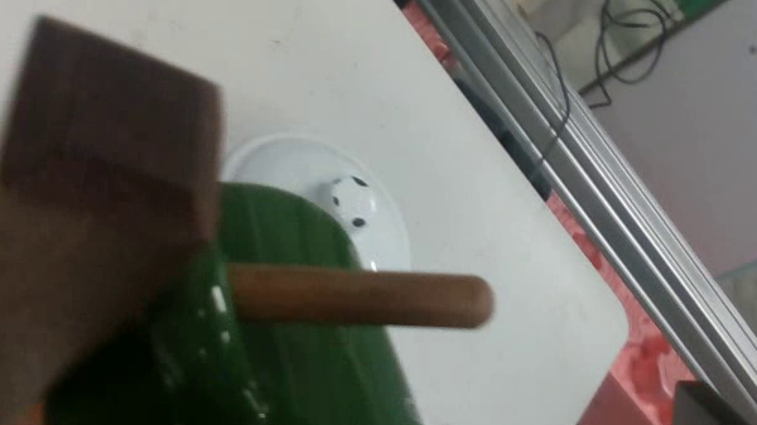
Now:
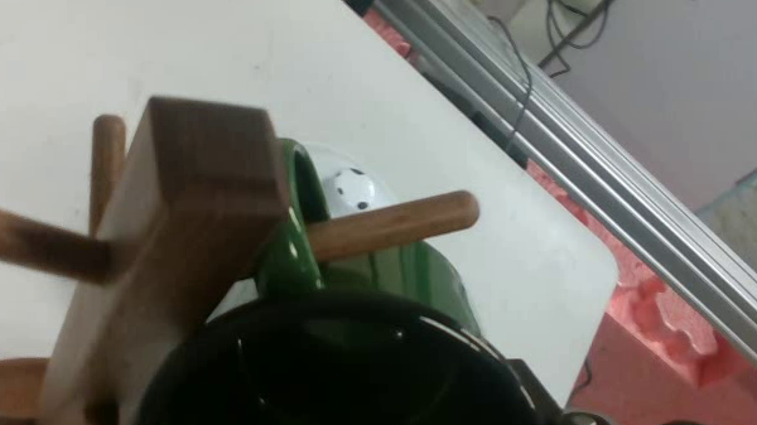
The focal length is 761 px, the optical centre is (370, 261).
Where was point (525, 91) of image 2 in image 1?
[561, 118]
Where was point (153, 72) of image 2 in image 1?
[156, 27]
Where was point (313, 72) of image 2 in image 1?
[336, 58]
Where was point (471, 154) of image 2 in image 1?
[492, 177]
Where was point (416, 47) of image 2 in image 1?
[455, 51]
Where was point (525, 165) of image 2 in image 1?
[547, 197]
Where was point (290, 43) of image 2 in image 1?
[317, 22]
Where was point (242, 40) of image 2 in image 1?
[264, 10]
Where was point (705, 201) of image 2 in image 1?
[727, 267]
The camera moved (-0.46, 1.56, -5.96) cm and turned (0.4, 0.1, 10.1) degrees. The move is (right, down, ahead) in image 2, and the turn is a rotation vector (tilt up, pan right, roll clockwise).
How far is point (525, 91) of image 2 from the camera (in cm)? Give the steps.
Match in image 1: (561, 118)
Lens distortion: small
Without the rotation = (561, 118) rotated by (-0.4, -0.1, -10.1) degrees = (532, 92)
Parallax in x = 532 - 525 = 7 px, too small to triangulate
Estimated depth ≈ 86.5 cm
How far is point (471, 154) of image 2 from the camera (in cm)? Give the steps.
Match in image 1: (492, 177)
Lens distortion: small
Without the rotation = (492, 177) rotated by (-0.4, -0.1, -10.1) degrees = (474, 162)
Parallax in y = 162 - 154 = 8 px, too small to triangulate
Estimated depth ≈ 68.2 cm
